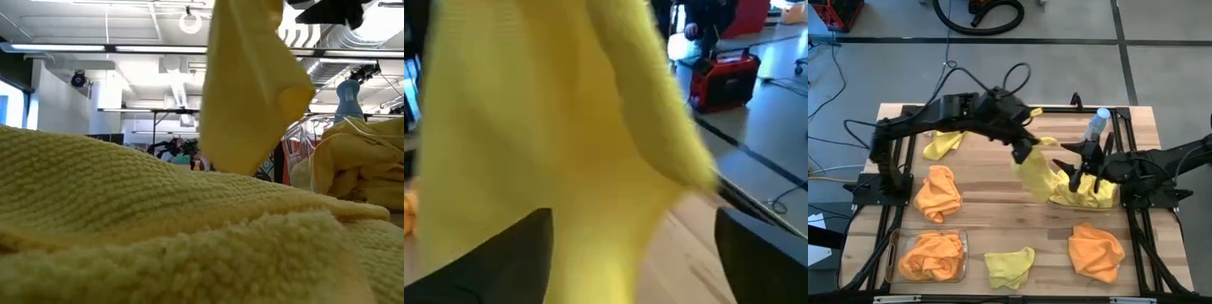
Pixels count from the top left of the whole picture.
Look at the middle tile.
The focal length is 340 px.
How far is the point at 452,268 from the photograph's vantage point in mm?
64

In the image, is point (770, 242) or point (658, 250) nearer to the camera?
point (770, 242)

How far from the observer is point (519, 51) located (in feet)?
0.415

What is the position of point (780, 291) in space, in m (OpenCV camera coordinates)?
(0.038, 0.030, 0.072)

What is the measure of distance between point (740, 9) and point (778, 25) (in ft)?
3.543

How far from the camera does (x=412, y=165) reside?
628 millimetres

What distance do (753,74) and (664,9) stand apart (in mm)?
873

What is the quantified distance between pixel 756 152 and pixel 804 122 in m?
0.628

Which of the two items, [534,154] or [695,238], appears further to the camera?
[695,238]

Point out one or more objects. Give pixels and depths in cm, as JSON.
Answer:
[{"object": "hanging towel", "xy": [548, 132], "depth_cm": 13.0}]

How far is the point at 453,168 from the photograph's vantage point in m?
0.144

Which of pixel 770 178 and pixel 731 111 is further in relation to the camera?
pixel 731 111

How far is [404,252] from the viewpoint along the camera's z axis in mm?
476

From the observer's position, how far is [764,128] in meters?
2.506

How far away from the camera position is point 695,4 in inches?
115.81

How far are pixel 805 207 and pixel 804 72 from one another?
79.76 inches

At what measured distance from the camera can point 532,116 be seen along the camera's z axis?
0.426 feet

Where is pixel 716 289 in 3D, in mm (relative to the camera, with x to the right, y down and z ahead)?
(138, 172, 419)
